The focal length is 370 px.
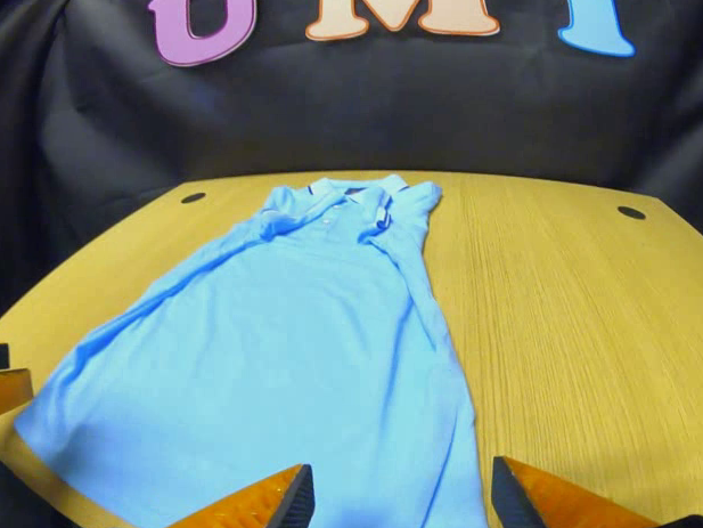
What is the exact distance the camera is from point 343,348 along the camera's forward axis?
0.275 metres

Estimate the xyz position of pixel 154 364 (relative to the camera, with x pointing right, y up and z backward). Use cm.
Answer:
(-17.4, -9.0, -27.2)

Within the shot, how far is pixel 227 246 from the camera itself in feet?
1.448

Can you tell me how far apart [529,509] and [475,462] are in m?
0.100

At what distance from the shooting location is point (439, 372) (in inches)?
9.38

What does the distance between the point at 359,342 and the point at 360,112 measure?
0.563 metres

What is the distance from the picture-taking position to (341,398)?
0.230 m

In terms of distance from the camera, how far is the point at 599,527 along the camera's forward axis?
0.059m

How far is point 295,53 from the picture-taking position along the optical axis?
603 mm

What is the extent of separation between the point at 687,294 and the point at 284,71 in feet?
2.567

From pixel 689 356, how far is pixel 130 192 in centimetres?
111.9

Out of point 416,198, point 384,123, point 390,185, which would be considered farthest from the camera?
point 384,123

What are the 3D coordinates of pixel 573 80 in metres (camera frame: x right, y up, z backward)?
(0.404, 0.430, -0.527)

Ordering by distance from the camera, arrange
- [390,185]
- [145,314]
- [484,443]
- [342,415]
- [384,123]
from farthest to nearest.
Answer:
[384,123] → [390,185] → [145,314] → [342,415] → [484,443]

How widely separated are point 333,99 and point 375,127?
10.6 cm

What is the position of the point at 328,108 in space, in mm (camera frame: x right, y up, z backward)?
(-54, 353, -670)

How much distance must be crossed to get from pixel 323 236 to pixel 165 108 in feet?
1.951

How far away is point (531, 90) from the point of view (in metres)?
0.565

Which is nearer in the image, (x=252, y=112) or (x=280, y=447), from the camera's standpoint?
(x=280, y=447)

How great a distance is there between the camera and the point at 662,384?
18.9 cm

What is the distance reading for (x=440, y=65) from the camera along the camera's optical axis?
579mm

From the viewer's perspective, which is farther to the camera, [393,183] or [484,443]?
[393,183]

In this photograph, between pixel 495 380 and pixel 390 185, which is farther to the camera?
pixel 390 185
